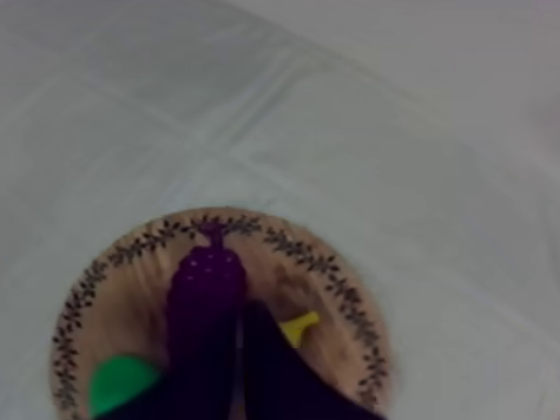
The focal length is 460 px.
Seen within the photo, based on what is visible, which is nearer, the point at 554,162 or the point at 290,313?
the point at 290,313

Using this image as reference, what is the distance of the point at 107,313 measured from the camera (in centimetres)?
39.2

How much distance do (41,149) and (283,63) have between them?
304mm

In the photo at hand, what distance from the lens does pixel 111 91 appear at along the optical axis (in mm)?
508

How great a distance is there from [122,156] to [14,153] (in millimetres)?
138

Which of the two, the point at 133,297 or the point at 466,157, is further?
the point at 466,157

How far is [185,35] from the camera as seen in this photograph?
55.1 centimetres

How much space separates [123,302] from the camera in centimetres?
39.8

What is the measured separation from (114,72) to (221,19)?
0.16 meters

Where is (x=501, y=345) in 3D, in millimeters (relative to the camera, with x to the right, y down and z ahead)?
(222, 133, 405)

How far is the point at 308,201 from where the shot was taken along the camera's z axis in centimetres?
46.0

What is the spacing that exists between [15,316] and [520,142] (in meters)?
0.58

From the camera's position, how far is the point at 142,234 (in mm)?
425

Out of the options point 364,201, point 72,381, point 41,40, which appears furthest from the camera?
point 41,40

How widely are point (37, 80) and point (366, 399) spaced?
1.732 ft

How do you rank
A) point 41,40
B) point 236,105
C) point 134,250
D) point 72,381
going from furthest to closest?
point 41,40 → point 236,105 → point 134,250 → point 72,381

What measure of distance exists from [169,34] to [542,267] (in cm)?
53.2

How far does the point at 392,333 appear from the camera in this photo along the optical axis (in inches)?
16.00

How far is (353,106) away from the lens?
1.690 feet

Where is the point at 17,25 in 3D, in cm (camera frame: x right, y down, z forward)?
(-38.6, -27.6, 55.8)

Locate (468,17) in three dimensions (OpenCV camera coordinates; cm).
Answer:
(19.7, -19.9, 41.7)

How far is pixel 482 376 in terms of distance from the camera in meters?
0.39

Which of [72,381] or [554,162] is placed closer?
[72,381]
